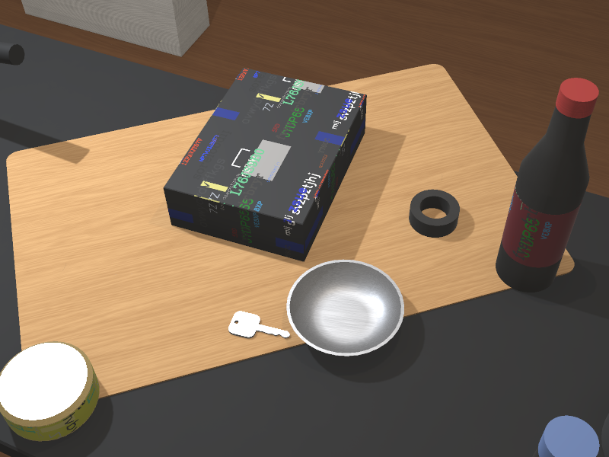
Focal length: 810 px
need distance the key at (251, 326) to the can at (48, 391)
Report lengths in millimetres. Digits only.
193
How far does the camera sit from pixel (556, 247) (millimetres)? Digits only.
748
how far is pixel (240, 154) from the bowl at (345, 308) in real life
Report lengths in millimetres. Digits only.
200
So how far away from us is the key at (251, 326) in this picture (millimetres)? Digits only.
774
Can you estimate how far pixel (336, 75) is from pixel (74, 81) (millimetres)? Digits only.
1175
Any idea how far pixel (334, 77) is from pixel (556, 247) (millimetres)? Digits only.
1440
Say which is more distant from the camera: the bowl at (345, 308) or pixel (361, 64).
pixel (361, 64)
